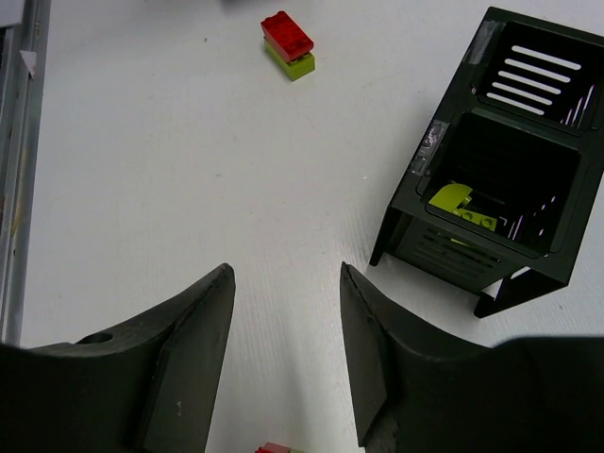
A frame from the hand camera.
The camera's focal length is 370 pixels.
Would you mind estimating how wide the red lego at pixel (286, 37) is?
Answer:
~35 millimeters
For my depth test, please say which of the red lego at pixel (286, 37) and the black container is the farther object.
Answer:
The red lego
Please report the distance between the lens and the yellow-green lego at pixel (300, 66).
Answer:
~417 millimeters
